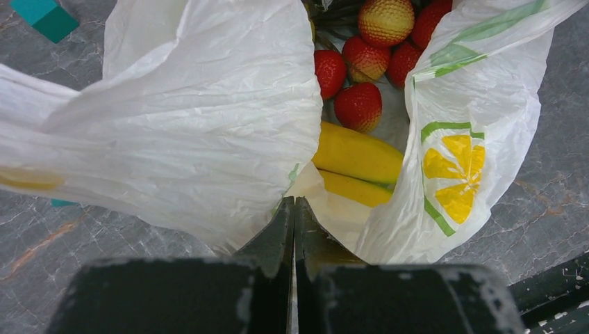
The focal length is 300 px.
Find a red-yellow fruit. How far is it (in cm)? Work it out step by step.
Location: (385, 15)
Opposite edges: (358, 23), (413, 23)
Apparent span = 413 - 358 = 55 px
Physical span ≈ 3.5 cm
Depth = focal length * physical span / apparent span = 300 * 3.5 / 55 = 19.1 cm
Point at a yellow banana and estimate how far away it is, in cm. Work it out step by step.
Location: (352, 154)
Opposite edges: (353, 177), (364, 134)
Apparent span = sqrt((364 - 353)^2 + (177 - 134)^2) = 44 px
Physical span ≈ 3.0 cm
Depth = focal length * physical span / apparent span = 300 * 3.0 / 44 = 20.5 cm
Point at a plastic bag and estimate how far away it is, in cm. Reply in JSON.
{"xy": [178, 145], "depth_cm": 15.0}
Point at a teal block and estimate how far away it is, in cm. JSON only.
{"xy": [42, 13], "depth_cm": 22.3}
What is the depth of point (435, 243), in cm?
14.5
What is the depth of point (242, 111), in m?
0.149
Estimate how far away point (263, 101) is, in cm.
14.9
